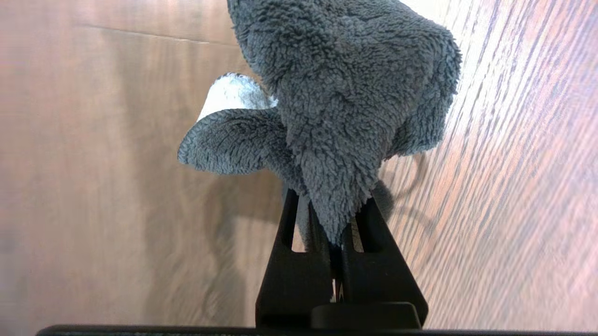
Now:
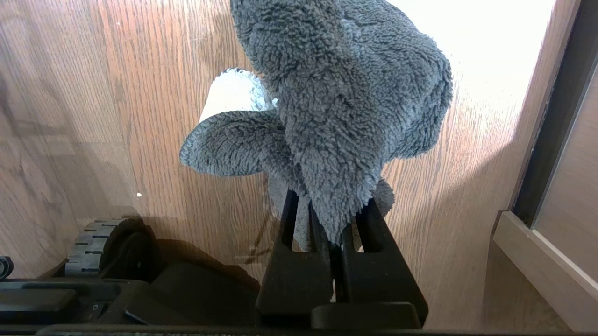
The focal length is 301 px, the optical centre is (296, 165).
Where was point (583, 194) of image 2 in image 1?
out of view
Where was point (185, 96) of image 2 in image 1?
[90, 267]
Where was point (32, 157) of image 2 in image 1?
out of view
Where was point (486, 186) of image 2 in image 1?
out of view
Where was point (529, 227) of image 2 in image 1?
out of view
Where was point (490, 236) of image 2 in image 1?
out of view
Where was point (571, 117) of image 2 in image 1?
out of view
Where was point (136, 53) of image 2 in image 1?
[19, 206]
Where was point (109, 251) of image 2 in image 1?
out of view
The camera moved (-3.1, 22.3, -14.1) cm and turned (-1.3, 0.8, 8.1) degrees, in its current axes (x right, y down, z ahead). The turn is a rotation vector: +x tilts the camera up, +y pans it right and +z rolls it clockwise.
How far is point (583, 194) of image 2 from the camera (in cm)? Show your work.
In image 1: out of view, so can't triangulate
Estimated depth ≈ 35.9 cm
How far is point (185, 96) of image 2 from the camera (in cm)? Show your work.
In image 1: (90, 267)
Lens distortion: small
Without the rotation = (90, 267) rotated by (1.3, -0.8, -8.1) degrees = (102, 289)
Parallax in y = 289 - 96 = 193 px
Pixels from centre = 289 - 165 = 124 px
Depth = (focal length * move down - pixels from centre * move ahead) / parallax = (301 * 22.3 - 124 * (-14.1)) / 193 = (6712.3 - (-1748.4)) / 193 = 8460.7 / 193 = 43.8 cm
